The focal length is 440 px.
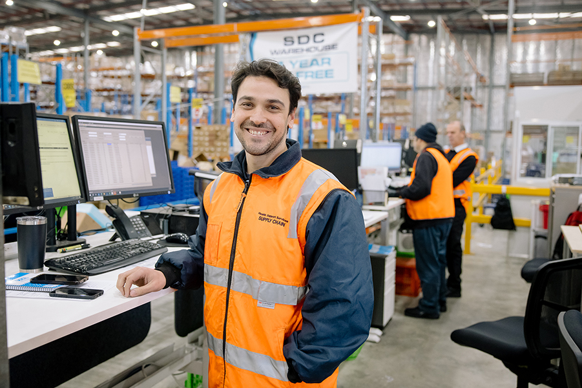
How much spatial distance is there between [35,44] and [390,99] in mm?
14638

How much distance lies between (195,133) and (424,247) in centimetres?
491

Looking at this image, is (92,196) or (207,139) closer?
(92,196)

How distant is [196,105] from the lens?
738 cm

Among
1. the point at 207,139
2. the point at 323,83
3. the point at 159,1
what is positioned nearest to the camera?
the point at 323,83

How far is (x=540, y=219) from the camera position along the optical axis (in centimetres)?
571

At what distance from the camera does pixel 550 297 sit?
2025 millimetres

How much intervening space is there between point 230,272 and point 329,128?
9.41 m

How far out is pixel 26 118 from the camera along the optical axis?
103 cm

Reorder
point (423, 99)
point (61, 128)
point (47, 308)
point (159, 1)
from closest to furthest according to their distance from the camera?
point (47, 308) < point (61, 128) < point (159, 1) < point (423, 99)

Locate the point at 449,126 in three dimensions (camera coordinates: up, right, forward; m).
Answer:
(0.79, 1.85, 5.15)

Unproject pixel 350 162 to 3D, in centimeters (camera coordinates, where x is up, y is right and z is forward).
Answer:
(26, 48, 356)

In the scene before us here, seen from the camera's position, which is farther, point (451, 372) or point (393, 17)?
point (393, 17)

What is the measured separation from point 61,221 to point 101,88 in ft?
39.3

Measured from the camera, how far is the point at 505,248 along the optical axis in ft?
22.3

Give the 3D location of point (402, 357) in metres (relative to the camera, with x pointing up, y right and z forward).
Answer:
(-1.19, 0.81, 3.20)

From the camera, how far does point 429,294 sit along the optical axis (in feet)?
12.9

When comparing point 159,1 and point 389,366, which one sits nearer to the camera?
point 389,366

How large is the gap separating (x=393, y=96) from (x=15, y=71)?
1050 centimetres

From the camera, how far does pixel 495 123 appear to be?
51.6ft

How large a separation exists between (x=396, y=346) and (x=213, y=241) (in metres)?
2.39

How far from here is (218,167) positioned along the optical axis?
5.09 feet

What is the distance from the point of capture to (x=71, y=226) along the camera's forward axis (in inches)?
82.7
